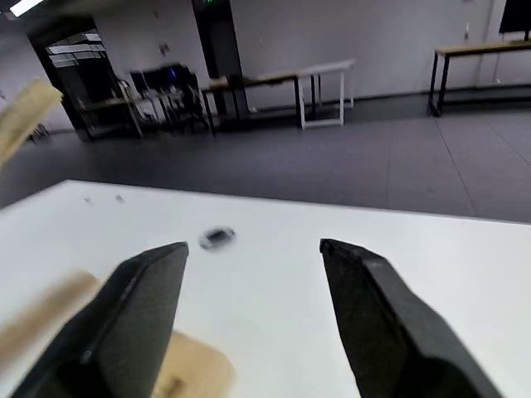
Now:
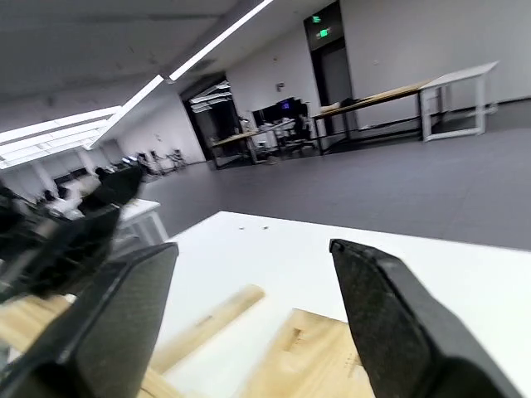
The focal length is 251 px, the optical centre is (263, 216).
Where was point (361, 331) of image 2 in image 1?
on the gripper
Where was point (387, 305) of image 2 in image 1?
on the gripper
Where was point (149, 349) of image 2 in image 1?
on the gripper
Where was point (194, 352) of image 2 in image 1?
out of view
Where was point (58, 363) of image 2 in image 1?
on the gripper
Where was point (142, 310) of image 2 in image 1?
on the gripper
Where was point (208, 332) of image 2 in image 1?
[2, 334]
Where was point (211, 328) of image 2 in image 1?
[6, 329]
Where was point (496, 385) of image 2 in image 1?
on the gripper
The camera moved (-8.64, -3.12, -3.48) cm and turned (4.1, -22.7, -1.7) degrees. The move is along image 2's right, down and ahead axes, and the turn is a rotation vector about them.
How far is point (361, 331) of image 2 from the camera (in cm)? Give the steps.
In image 1: it moves with the camera, so can't triangulate
Depth by eye ≈ 7.6 cm
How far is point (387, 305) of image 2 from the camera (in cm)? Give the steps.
In image 1: it moves with the camera, so can't triangulate
Depth by eye ≈ 6.2 cm
